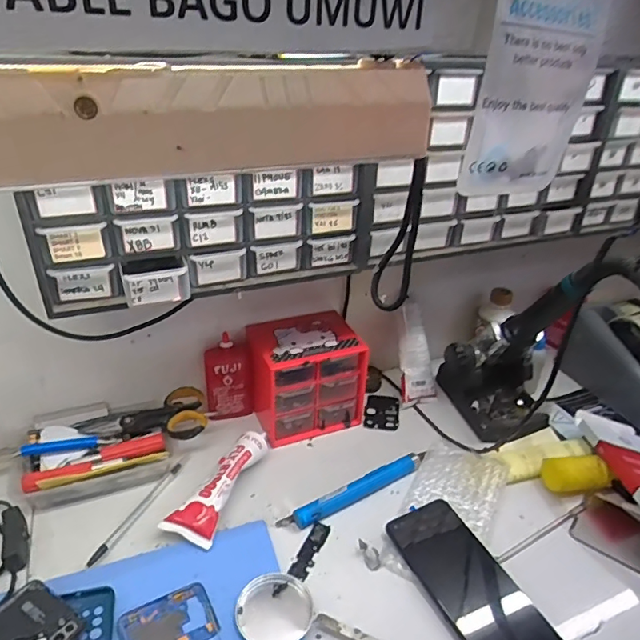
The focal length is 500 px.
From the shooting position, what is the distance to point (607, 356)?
70.3 centimetres

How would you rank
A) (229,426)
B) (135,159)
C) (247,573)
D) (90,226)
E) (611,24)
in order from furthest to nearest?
(229,426) > (247,573) > (90,226) > (611,24) > (135,159)

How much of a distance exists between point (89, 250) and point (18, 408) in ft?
0.864

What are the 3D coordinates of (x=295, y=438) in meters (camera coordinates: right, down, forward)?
(-0.030, 0.146, 0.616)

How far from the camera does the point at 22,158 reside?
7.24 inches

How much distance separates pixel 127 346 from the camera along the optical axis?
0.580 metres

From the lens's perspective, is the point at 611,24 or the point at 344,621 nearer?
the point at 611,24

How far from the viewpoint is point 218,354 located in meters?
0.607

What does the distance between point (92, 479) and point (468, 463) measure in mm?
414

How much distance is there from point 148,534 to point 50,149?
422 millimetres

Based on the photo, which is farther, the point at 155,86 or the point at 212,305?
the point at 212,305

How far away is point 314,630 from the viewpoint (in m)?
0.421

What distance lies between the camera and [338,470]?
0.587 metres

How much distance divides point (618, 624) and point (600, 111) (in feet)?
1.636

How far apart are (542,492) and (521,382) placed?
15.1 cm

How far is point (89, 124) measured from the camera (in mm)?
189

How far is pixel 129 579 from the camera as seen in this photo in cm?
44.6

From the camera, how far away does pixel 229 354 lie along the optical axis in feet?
2.004

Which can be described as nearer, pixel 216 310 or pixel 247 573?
pixel 247 573

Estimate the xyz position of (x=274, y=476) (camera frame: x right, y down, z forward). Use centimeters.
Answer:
(-5.1, 17.7, 56.6)

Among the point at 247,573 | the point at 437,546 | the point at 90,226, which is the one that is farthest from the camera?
the point at 437,546

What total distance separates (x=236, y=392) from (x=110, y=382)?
14.9 centimetres

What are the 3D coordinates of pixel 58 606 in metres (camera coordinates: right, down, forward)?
(-0.217, 0.238, 0.417)
